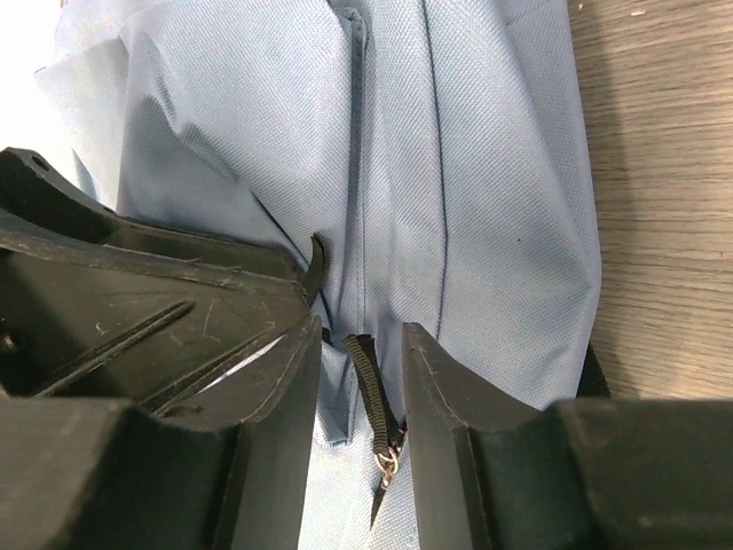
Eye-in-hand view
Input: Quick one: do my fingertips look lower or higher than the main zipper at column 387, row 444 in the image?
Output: higher
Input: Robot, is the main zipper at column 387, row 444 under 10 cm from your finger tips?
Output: yes
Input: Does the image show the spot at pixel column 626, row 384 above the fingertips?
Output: no
